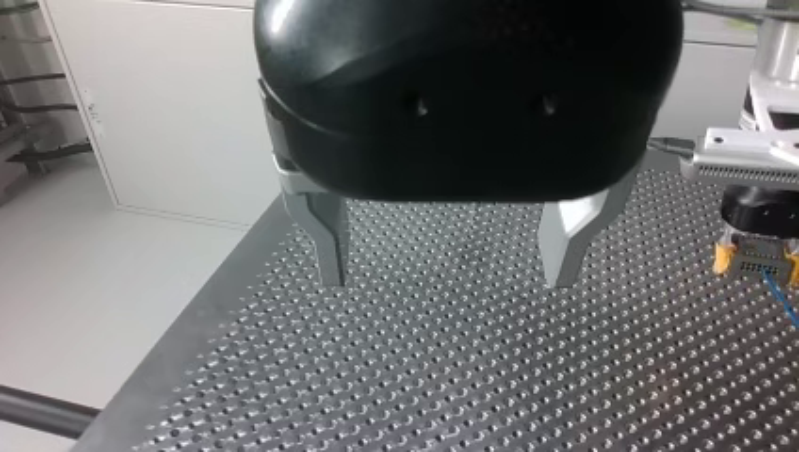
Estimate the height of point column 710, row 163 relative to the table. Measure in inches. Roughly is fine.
around 9 inches
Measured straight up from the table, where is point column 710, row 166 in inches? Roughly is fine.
around 9 inches
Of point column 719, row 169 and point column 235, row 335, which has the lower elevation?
point column 235, row 335
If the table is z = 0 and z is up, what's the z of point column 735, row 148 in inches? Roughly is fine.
around 9 inches
